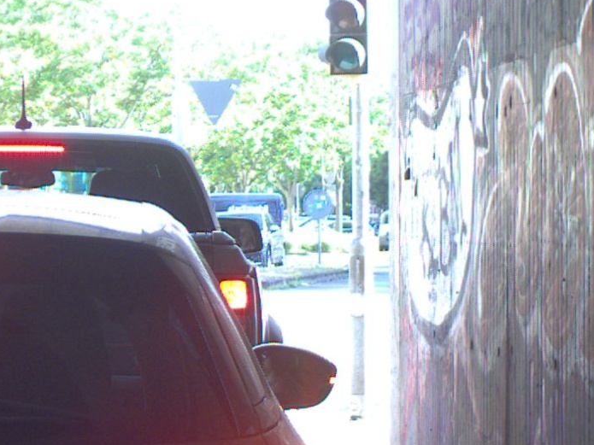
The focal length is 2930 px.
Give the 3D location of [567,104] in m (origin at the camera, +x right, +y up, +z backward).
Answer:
(1.02, 0.44, -11.11)

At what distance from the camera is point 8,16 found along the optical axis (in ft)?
249

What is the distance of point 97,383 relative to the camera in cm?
463

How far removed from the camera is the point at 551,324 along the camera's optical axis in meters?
11.5

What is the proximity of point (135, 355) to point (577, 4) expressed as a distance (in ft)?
21.2

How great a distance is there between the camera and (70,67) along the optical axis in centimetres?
7795

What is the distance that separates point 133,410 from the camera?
15.2 feet

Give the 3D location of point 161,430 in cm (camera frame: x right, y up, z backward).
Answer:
(-21, -32, -453)

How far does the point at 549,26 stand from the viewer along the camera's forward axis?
11.5 meters

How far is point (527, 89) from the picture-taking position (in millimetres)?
12088

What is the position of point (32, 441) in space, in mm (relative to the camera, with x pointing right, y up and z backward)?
(-392, -324, -4346)

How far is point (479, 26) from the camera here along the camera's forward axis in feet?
44.8

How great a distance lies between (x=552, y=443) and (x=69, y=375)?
709 cm

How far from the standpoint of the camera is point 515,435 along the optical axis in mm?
12333
